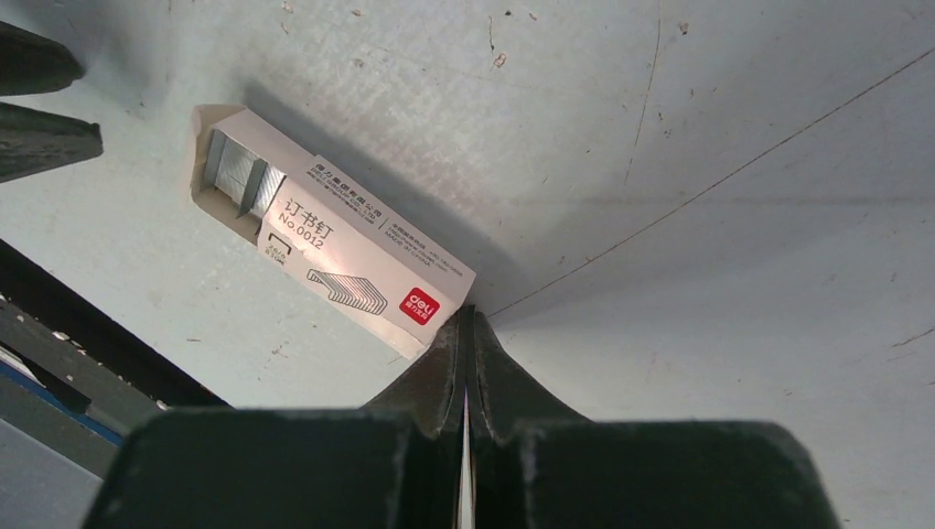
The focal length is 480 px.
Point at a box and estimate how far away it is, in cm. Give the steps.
Pixel: (273, 192)
Opposite edges: (193, 133), (445, 319)
Size in pixels = √((445 - 193)² + (319 - 133)²) = 313 px
Physical size ≈ 7.6 cm
Depth = focal length × physical size / size in pixels = 480 × 7.6 / 313 = 11.7 cm
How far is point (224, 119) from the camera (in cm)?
11.6
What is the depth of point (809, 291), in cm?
11.9
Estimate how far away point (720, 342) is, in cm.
13.5
